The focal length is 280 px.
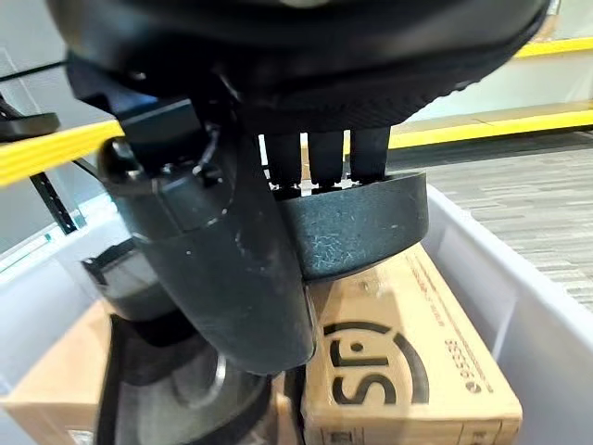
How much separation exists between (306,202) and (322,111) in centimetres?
2.5

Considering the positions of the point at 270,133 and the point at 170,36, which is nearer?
the point at 170,36

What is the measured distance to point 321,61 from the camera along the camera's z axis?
0.047m

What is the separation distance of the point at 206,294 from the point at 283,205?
0.032 metres

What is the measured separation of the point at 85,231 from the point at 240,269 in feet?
1.372

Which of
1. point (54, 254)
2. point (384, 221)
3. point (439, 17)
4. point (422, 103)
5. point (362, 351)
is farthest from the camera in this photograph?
point (54, 254)

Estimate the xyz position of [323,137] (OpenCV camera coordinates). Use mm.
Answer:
(10, -33, 102)

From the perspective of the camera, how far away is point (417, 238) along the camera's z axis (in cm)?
10.1

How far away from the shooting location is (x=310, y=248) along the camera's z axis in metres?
0.081

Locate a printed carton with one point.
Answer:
(408,357)

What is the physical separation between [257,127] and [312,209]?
0.027 meters

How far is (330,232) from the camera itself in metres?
0.081

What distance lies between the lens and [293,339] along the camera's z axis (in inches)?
3.07

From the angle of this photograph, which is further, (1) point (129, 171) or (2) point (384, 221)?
(2) point (384, 221)

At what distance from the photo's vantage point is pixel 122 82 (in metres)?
0.050

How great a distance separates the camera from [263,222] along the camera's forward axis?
0.065m

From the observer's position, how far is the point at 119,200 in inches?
2.07

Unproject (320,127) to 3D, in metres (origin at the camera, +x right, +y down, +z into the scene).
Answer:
(0.006, -0.025, 0.070)
